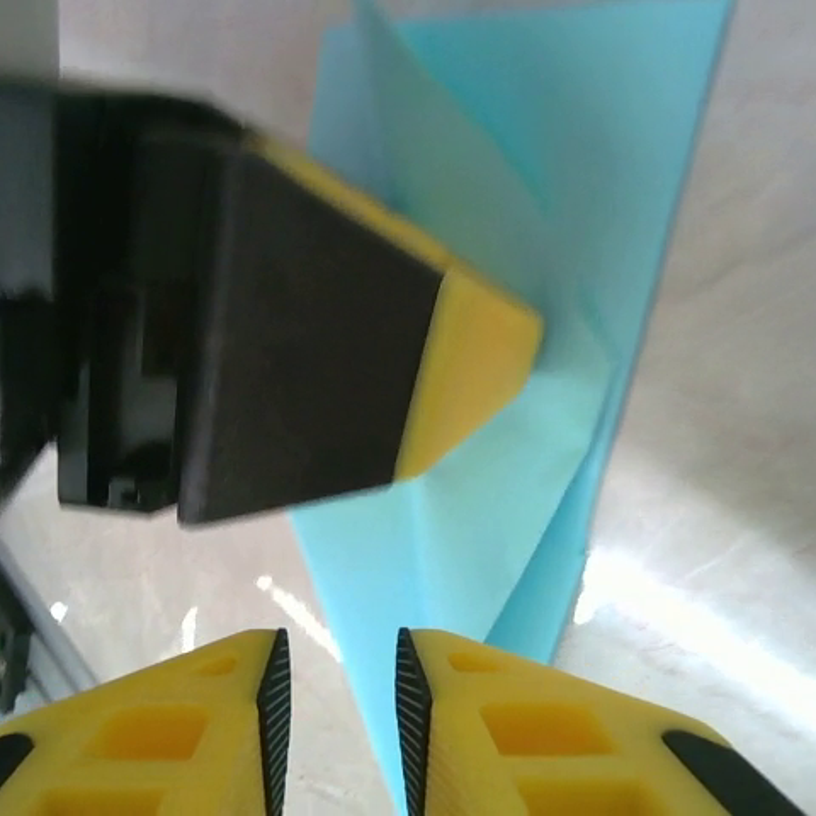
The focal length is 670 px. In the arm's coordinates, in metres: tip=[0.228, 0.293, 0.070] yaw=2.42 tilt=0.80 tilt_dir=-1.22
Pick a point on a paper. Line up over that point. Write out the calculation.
Paper: pixel (527, 135)
Spot straight below the gripper: (542, 553)
Offset right in the image ≈ -0.003 m
Offset up in the image ≈ 0.084 m
Image right, in the arm's axes = (cos(yaw), sin(yaw)) = (cos(2.42), sin(2.42)) = (-0.751, 0.661)
Image up, in the arm's axes = (-sin(yaw), cos(yaw)) = (-0.661, -0.751)
Move = offset right × image right + offset up × image up = -0.003 × (-0.751, 0.661) + 0.084 × (-0.661, -0.751) = (-0.053, -0.065) m
New position = tip + move = (0.228, 0.293) + (-0.053, -0.065) = (0.175, 0.228) m
Length of the move = √((-0.053)² + (-0.065)²) = 0.084 m
Lined up to begin with (within 0.02 m)? 0.084 ≥ 0.02, so no
